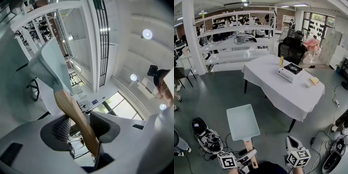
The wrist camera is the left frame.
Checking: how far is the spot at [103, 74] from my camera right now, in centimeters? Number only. 360
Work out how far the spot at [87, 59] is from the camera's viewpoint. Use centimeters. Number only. 301
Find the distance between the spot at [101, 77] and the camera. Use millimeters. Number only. 3769
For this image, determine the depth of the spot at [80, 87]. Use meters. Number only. 4.37
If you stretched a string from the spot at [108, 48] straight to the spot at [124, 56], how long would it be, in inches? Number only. 78
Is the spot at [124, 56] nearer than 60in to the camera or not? nope
